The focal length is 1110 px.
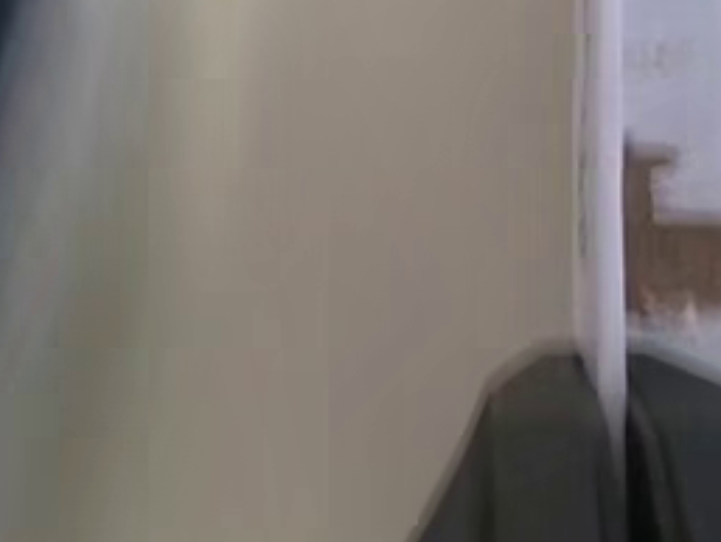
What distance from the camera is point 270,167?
159 millimetres

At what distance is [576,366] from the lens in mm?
84

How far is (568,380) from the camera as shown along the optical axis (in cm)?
8.1

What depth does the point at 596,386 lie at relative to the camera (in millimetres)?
81

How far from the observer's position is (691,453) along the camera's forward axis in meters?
0.069

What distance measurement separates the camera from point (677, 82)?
0.409 ft
